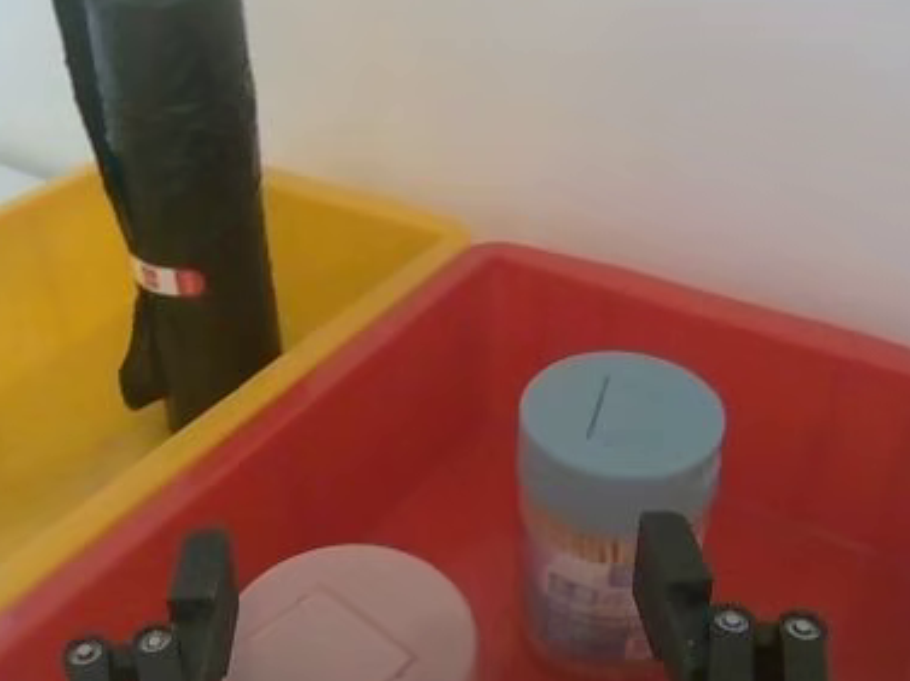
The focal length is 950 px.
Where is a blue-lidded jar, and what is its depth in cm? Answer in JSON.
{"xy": [621, 428], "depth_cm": 22.4}
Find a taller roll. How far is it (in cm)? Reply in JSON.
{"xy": [148, 20], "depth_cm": 26.1}
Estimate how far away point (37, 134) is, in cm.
56.3
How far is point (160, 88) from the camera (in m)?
0.270
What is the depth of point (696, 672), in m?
0.144
